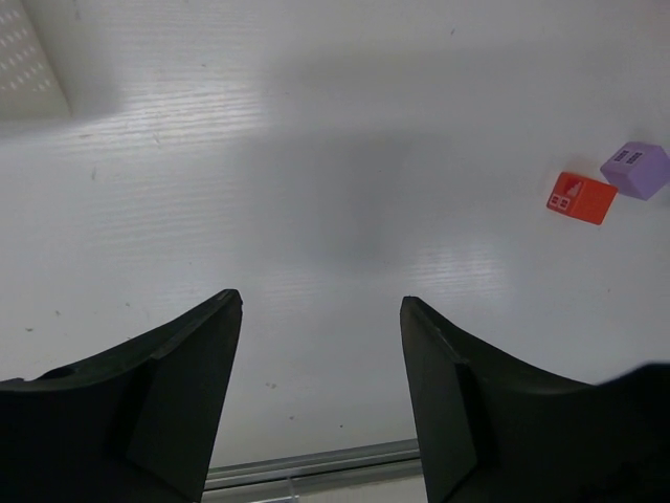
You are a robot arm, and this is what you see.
<question>Advance the TCP 0.07 m along its approach direction: would it remain short of the red block at pixel (581, 198)? True or false?</question>
<answer>True</answer>
<question>The red block at pixel (581, 198) is on the left or the right of the end effector?</question>
<answer>right</answer>
